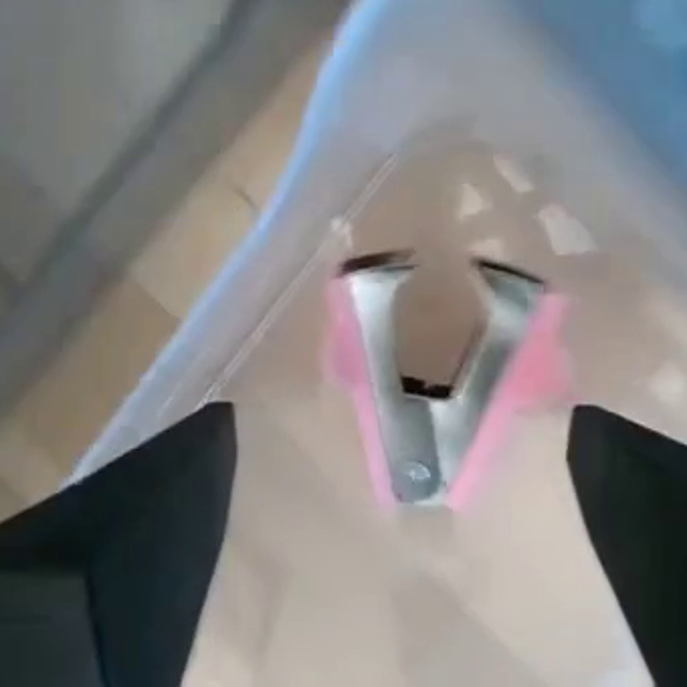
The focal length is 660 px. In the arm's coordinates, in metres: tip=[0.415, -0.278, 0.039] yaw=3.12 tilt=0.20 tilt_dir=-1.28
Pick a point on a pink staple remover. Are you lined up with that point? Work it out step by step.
Pink staple remover: pixel (441, 382)
Spot straight below the gripper: (404, 371)
Offset right in the picture: about 0.009 m
Offset up in the picture: about -0.003 m
Picture right, in the arm's axes = (cos(yaw), sin(yaw)) = (cos(3.12), sin(3.12)) = (-1.000, 0.022)
Picture up, in the arm's axes = (-sin(yaw), cos(yaw)) = (-0.022, -1.000)
Move = offset right * picture right + offset up * picture up = 0.009 * (-1.000, 0.022) + (-0.003) * (-0.022, -1.000) = (-0.009, 0.003) m
New position = tip + move = (0.415, -0.278) + (-0.009, 0.003) = (0.406, -0.275) m
Length of the move = sqrt((-0.009)^2 + 0.003^2) = 0.009 m
Lined up (within 0.02 m)? 0.009 < 0.02, so yes
